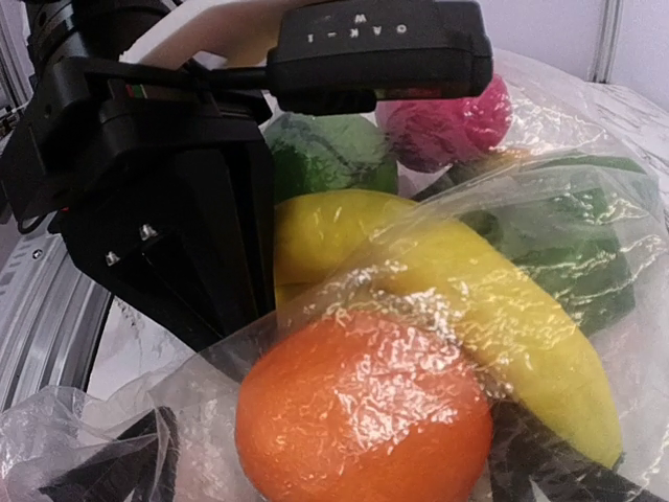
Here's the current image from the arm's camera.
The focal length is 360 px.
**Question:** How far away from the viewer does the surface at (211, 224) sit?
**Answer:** 9 centimeters

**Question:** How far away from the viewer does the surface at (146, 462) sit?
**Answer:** 8 centimeters

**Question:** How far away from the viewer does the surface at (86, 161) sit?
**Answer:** 7 centimeters

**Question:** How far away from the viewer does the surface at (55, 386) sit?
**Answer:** 15 centimeters

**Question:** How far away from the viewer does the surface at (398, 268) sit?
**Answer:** 10 centimeters

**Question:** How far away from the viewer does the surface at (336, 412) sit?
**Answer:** 8 centimeters

